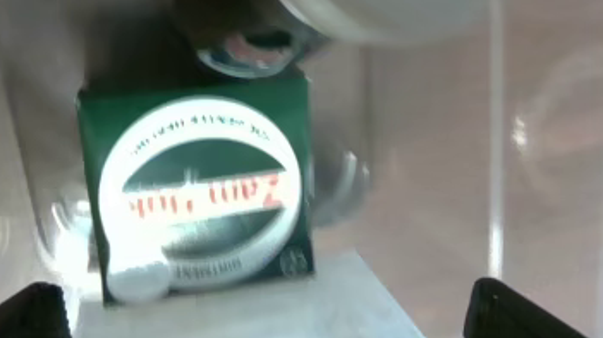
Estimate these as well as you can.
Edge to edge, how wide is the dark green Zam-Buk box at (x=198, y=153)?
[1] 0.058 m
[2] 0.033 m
[1]
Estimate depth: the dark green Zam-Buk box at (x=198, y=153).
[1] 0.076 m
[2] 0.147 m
[2]
